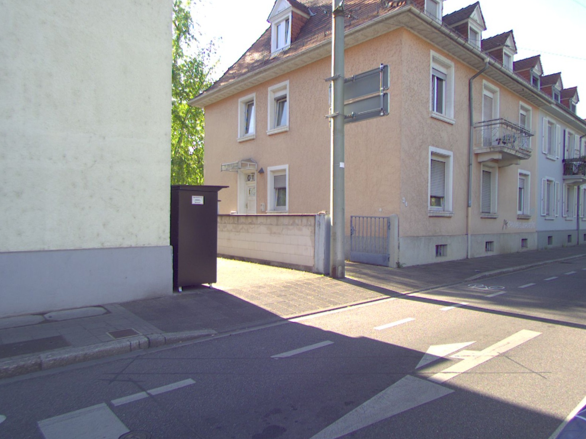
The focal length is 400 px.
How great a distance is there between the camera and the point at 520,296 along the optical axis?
831cm

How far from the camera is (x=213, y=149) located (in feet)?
66.0

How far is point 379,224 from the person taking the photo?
41.9 ft

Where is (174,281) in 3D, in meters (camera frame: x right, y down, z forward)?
(-2.19, 1.09, 7.15)

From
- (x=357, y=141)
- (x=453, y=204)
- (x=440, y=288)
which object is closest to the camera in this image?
(x=440, y=288)

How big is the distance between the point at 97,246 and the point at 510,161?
55.2 ft

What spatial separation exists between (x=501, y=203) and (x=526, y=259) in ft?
11.4

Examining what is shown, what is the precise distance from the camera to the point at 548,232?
21.9m

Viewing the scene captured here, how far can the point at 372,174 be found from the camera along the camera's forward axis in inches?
515

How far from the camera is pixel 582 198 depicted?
88.0 feet

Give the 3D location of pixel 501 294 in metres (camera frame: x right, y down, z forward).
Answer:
(4.32, 1.49, 8.51)

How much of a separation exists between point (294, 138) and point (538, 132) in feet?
44.0

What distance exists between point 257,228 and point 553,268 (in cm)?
974

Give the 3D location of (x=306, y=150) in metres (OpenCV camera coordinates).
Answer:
(0.52, -2.53, 15.22)

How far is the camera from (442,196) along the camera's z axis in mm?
14788

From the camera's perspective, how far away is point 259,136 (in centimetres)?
1733

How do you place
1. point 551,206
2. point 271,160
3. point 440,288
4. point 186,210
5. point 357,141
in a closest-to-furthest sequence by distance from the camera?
point 186,210 < point 440,288 < point 357,141 < point 271,160 < point 551,206

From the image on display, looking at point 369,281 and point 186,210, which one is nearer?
point 186,210

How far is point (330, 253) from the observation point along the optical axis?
10.0 meters

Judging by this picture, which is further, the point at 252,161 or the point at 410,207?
the point at 252,161

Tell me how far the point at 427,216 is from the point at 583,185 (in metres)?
19.7

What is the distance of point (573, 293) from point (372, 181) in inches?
239

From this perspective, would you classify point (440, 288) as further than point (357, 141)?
No
